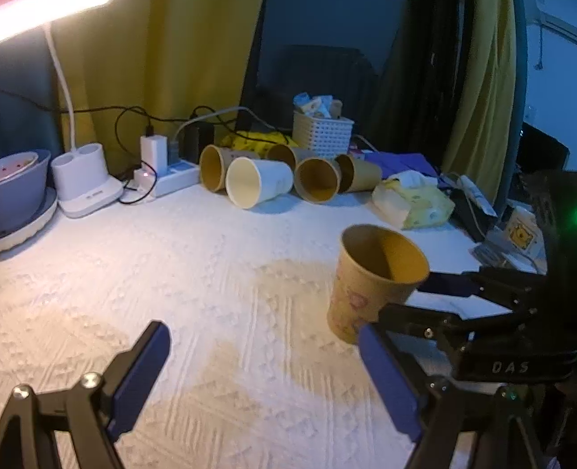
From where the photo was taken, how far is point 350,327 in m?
0.209

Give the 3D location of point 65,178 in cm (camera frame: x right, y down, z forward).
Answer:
(-32.1, -9.1, 29.7)

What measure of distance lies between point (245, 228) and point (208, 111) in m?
0.249

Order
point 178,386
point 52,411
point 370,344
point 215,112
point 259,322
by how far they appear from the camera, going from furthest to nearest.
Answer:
point 215,112 > point 259,322 > point 178,386 > point 370,344 > point 52,411

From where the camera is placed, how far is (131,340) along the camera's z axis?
6.95 inches

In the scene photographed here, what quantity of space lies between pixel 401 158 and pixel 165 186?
0.556 meters

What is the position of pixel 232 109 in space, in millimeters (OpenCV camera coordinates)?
(-97, -230, 458)

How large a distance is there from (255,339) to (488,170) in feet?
4.107

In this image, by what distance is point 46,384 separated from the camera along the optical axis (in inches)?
4.60

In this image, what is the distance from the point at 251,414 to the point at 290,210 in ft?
0.998

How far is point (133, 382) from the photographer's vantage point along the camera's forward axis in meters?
0.068

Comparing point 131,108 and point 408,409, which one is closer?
point 408,409

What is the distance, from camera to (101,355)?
157 mm

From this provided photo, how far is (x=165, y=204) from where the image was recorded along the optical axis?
1.204ft

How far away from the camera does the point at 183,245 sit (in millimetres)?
294

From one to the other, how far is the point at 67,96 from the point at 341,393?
48.1 centimetres

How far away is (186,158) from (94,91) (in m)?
0.207

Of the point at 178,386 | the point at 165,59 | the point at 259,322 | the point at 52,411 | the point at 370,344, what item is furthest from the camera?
the point at 165,59

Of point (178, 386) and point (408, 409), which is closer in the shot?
point (408, 409)

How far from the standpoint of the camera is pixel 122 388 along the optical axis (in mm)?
62

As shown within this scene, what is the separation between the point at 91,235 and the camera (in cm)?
27.6

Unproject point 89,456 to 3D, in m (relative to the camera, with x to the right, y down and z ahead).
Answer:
(-0.045, 0.051, 0.034)

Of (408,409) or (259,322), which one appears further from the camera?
(259,322)
